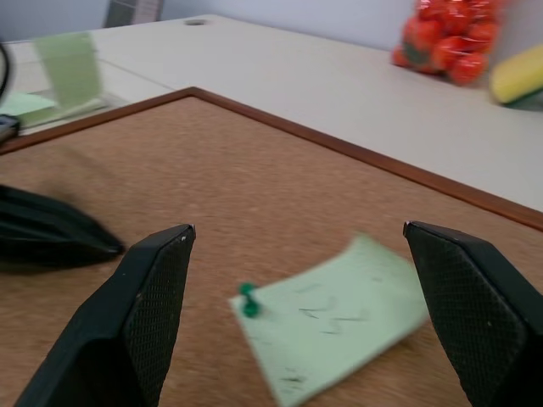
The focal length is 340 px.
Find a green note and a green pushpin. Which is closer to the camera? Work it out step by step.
Green note: at (66, 54), depth ≈ 30.6 cm
Green pushpin: at (251, 309), depth ≈ 13.9 cm
Compare the depths: 13.9 < 30.6
Closer to the camera: green pushpin
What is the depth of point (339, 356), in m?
0.125
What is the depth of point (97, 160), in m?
0.239
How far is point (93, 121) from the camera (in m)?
0.287
